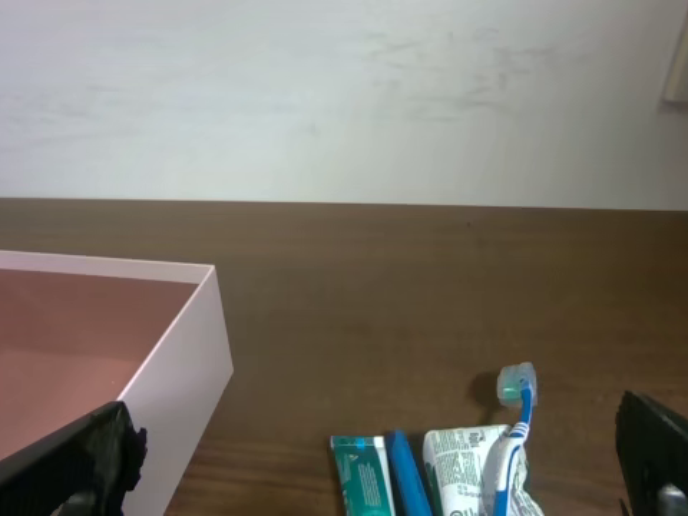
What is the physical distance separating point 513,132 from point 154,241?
0.453 metres

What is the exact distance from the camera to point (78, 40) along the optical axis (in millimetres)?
555

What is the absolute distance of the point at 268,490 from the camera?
266 millimetres

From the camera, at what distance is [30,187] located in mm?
654

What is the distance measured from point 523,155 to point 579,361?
31.5 centimetres

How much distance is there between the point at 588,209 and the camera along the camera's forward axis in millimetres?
609

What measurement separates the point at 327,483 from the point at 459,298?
0.221 m

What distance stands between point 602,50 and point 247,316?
48.8 centimetres

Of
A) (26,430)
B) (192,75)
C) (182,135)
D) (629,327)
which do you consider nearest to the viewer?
(26,430)

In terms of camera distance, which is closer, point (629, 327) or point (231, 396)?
point (231, 396)

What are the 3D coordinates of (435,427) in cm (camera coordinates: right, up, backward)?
(6.0, -11.1, -30.2)

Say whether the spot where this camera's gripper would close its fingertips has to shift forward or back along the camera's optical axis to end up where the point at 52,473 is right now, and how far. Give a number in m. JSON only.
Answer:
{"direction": "back", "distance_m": 0.024}

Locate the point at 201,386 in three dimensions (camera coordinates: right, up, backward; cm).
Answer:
(-9.3, -8.4, -30.6)

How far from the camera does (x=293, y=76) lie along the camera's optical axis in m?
0.557

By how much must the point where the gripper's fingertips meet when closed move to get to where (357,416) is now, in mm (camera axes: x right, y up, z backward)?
(7, -72, -217)

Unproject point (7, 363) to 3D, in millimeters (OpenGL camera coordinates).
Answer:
(-260, -82, -364)

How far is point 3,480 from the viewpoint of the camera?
0.065 m

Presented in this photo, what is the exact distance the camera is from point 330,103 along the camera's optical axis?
0.570m

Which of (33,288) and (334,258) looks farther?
(334,258)

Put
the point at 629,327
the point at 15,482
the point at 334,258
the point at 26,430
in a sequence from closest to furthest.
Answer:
the point at 15,482
the point at 26,430
the point at 629,327
the point at 334,258

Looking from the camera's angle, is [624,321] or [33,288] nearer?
[33,288]

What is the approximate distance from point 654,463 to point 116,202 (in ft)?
2.245

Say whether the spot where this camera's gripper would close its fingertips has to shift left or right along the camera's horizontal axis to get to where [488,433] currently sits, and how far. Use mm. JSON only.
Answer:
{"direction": "right", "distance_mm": 80}

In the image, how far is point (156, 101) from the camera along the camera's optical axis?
583 mm

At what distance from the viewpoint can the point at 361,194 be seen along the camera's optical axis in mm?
625

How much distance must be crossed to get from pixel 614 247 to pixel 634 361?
204mm

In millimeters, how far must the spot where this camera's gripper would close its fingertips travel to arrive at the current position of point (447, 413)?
239
